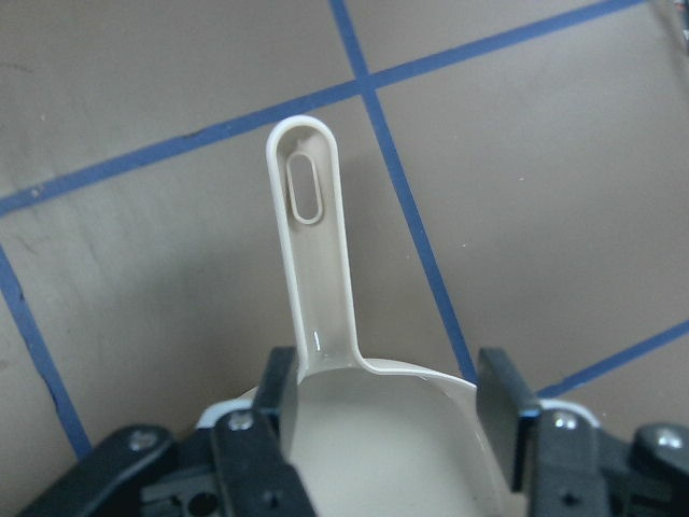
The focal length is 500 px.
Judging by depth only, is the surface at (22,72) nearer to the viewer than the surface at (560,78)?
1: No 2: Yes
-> 2
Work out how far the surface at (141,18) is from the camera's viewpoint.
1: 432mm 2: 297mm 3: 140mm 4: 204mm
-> 2
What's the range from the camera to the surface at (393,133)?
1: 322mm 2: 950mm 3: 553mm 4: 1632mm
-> 1
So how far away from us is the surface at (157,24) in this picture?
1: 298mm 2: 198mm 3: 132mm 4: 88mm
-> 1
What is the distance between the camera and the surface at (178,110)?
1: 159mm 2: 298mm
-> 2
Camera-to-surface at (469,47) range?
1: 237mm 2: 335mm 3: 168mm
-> 2
